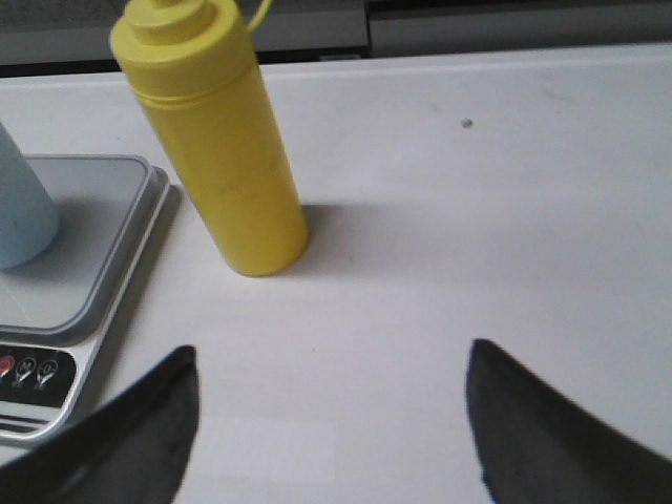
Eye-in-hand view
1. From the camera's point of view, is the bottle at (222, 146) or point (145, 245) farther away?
point (145, 245)
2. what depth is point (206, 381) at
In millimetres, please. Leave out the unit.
306
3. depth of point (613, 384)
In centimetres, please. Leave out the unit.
27.5
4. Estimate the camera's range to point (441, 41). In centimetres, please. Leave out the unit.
47.1
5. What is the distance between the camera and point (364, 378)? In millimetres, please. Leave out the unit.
295
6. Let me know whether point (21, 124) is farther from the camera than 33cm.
Yes
